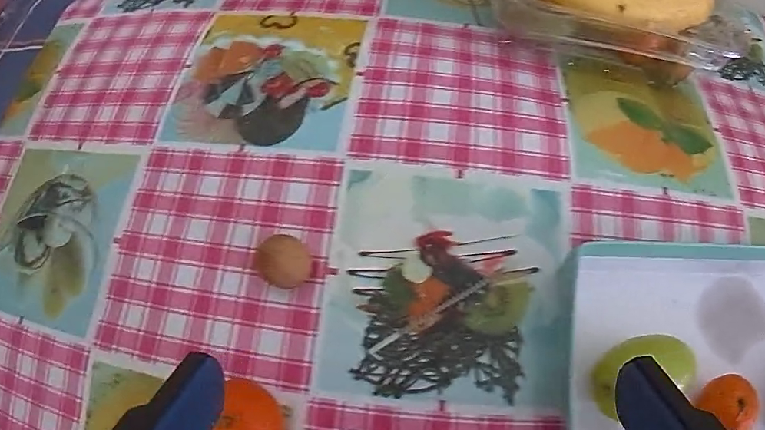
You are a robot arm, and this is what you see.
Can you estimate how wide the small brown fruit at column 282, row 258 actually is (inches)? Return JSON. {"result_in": 1.0}
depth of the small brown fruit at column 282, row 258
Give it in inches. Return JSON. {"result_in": 8.1}
